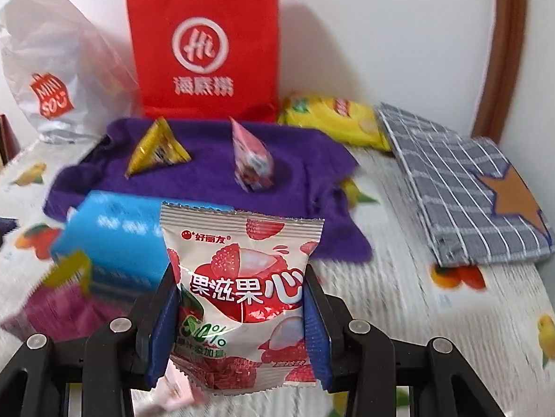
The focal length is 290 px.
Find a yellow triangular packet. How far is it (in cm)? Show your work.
Pixel: (156, 152)
Edge pixels: (149, 128), (158, 167)
Span in pixels = √((158 - 149)² + (167 - 128)²) = 40 px
Actual span ≈ 5.4 cm
Depth = focal length × actual span / span in pixels = 290 × 5.4 / 40 = 39.1 cm
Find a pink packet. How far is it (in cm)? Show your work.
Pixel: (250, 159)
Edge pixels: (234, 156), (269, 153)
Span in pixels = √((269 - 234)² + (156 - 153)²) = 35 px
Actual span ≈ 4.1 cm
Depth = focal length × actual span / span in pixels = 290 × 4.1 / 35 = 34.0 cm
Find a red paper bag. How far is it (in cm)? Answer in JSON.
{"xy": [205, 52], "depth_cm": 37.8}
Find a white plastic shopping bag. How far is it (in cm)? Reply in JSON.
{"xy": [56, 65], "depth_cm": 36.0}
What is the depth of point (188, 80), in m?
0.413
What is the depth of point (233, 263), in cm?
9.9
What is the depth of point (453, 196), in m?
0.304
